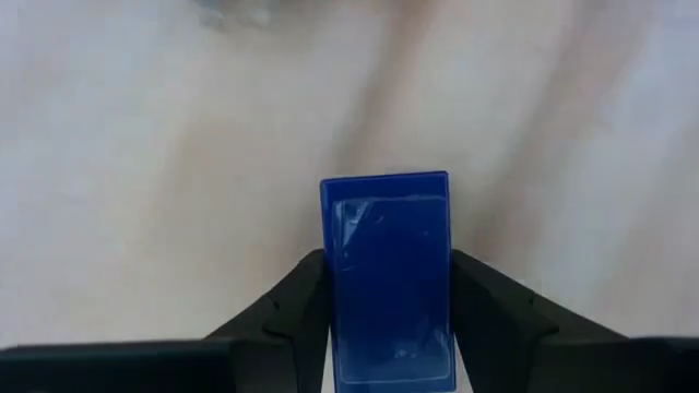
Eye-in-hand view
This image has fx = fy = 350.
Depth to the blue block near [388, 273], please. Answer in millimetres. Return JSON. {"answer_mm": 87}
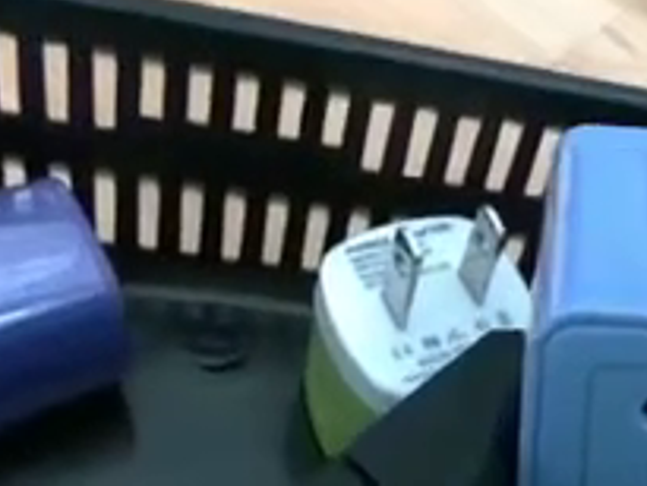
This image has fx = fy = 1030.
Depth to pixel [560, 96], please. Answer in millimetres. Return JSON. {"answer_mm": 167}
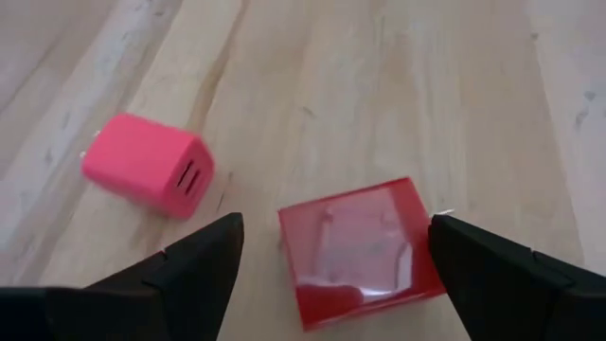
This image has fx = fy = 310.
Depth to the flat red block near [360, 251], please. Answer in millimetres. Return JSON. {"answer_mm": 106}
